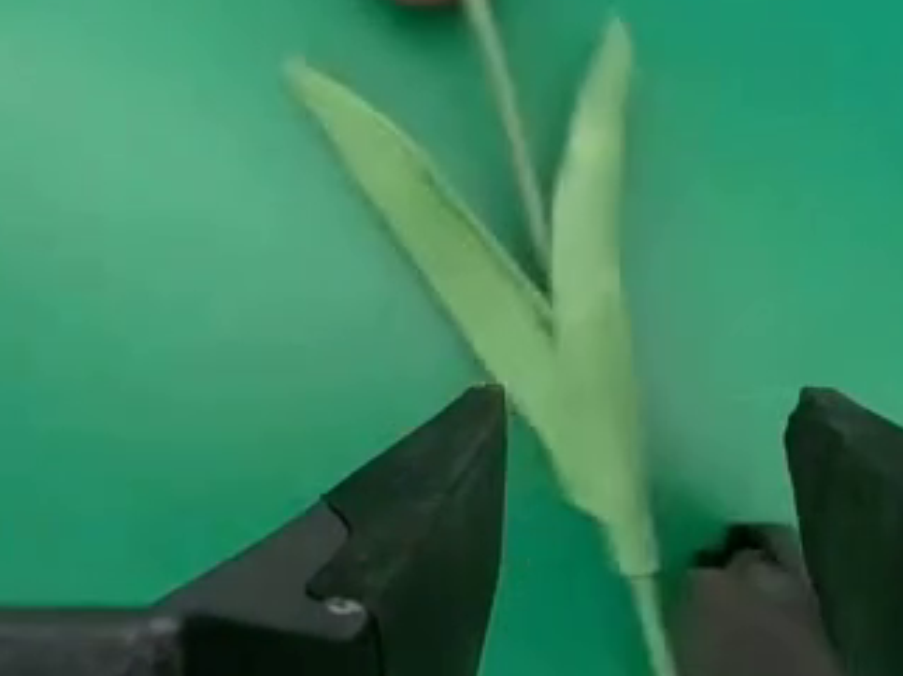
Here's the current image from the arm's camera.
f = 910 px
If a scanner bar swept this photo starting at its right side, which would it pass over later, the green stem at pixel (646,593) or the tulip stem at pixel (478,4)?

The tulip stem.

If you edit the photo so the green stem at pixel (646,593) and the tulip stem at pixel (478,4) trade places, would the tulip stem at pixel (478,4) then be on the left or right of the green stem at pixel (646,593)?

Right.

